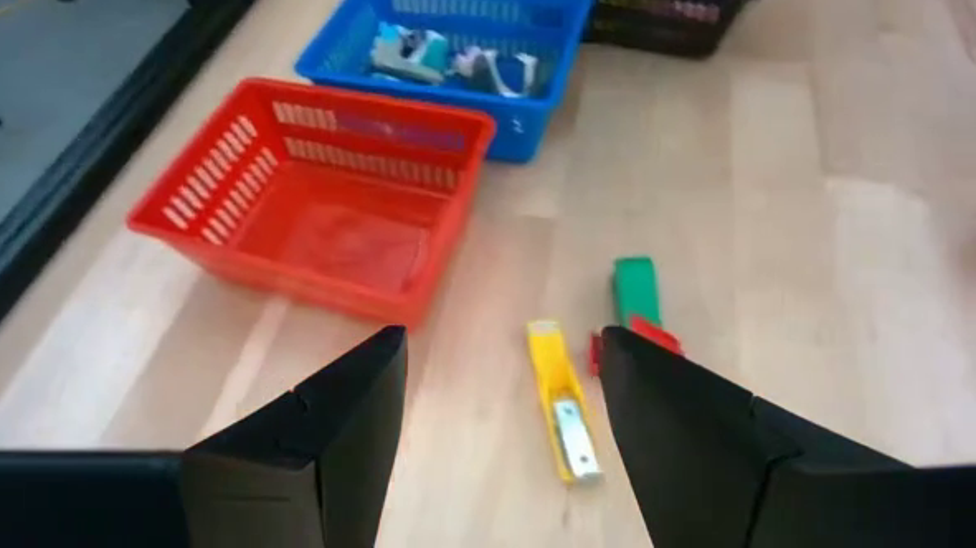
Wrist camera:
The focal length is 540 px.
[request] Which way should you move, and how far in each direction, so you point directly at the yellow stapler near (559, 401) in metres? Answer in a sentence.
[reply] Adjust 0.037 m to the right and 0.087 m down.
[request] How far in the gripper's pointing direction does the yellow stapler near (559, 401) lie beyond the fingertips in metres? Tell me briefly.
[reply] Around 0.105 m forward.
